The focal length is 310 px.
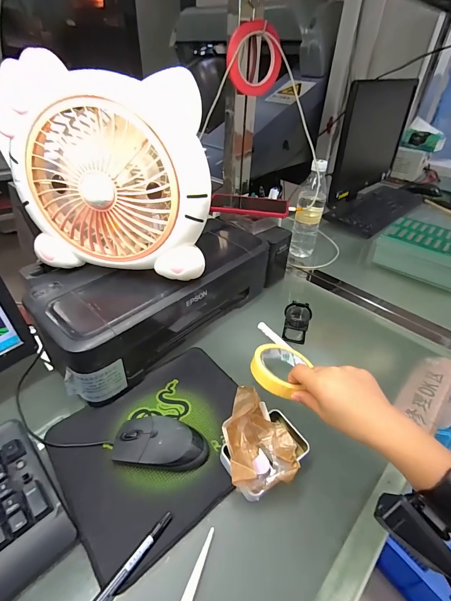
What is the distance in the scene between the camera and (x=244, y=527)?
0.32 m

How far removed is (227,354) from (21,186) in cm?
38.2

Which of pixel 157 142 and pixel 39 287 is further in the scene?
pixel 39 287

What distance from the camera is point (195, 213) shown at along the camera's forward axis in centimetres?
39.7

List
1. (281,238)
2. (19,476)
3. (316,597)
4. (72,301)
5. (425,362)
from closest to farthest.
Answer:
(316,597), (19,476), (72,301), (425,362), (281,238)

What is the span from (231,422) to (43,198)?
38.1 centimetres

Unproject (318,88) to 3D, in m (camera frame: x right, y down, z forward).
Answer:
(0.436, -0.991, 1.437)

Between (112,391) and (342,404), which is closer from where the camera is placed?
(342,404)

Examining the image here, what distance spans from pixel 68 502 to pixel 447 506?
377 millimetres

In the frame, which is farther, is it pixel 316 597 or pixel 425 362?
pixel 425 362

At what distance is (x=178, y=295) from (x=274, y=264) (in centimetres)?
27.8

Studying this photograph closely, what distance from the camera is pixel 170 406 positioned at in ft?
1.44

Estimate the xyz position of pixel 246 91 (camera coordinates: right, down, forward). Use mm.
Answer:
(44, -429, 631)

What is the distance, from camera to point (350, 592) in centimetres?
29.5

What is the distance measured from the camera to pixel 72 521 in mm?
318

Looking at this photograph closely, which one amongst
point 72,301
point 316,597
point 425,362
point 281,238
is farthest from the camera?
point 281,238

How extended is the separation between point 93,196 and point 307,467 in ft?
1.39

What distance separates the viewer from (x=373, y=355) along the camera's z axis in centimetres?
58.6

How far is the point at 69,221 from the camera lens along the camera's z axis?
0.43 m

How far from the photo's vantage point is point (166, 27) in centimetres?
215.5

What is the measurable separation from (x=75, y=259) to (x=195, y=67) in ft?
6.66

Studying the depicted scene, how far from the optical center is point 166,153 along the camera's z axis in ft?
1.17

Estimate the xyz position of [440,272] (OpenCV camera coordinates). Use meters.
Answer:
(0.477, -0.063, 0.681)
